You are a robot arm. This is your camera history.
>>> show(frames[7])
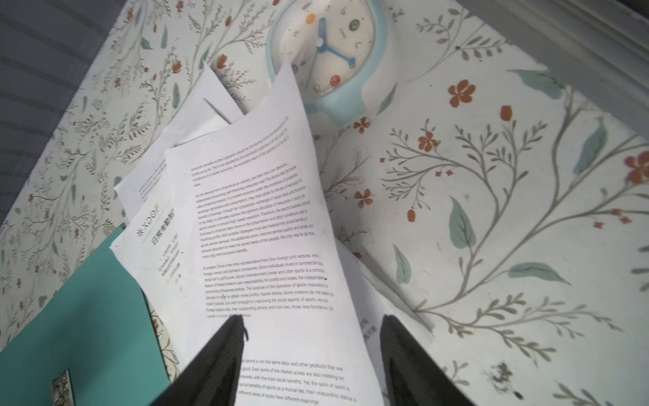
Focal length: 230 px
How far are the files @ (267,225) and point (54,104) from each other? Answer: The distance separating the files @ (267,225) and point (54,104) is roughly 49.9 centimeters.
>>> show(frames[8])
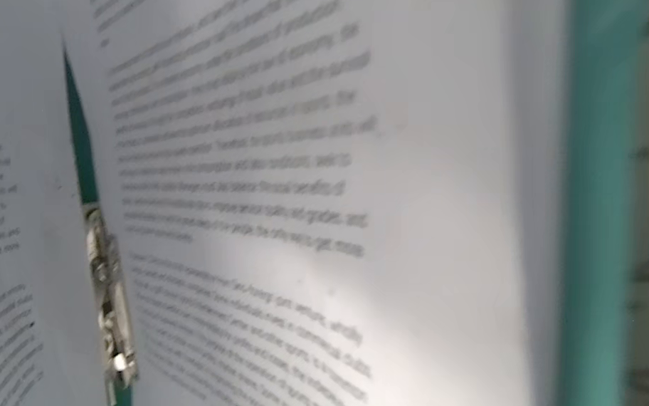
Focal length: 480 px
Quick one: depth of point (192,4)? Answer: The distance between the camera and point (192,4) comes out to 13.5 centimeters.
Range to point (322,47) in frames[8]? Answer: The distance between the lens and point (322,47) in frames[8] is 10.3 centimeters.
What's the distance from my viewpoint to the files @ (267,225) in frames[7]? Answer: The files @ (267,225) in frames[7] lies at roughly 21.0 centimeters from the camera.
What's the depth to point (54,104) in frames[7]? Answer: The distance between the camera and point (54,104) in frames[7] comes out to 40.6 centimeters.
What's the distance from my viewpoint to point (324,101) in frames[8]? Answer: Point (324,101) in frames[8] has a depth from the camera of 10.5 centimeters.
